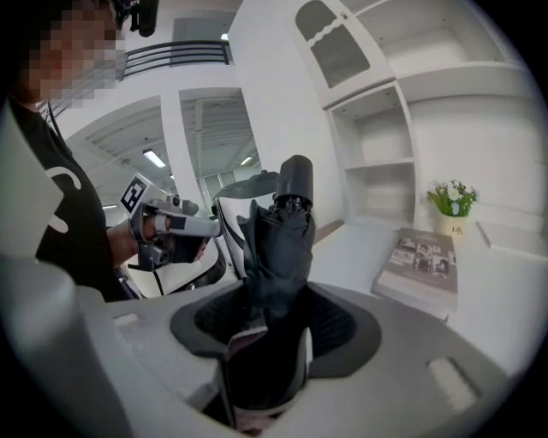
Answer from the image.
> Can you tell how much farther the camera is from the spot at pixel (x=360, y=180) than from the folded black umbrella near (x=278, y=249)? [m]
0.464 metres
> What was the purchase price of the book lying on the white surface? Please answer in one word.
Unknown
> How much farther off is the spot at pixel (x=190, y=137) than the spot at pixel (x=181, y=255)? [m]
2.098 metres
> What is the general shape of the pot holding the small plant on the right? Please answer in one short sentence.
The pot is roughly cylindrical.
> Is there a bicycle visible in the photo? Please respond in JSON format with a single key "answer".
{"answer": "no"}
